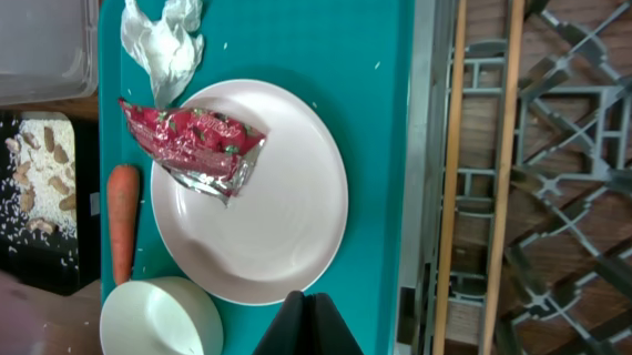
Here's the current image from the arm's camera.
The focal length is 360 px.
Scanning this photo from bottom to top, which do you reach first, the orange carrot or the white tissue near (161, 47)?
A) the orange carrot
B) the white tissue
A)

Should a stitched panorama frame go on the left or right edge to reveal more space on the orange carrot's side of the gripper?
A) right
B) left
B)

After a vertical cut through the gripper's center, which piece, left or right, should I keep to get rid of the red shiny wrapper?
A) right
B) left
A)

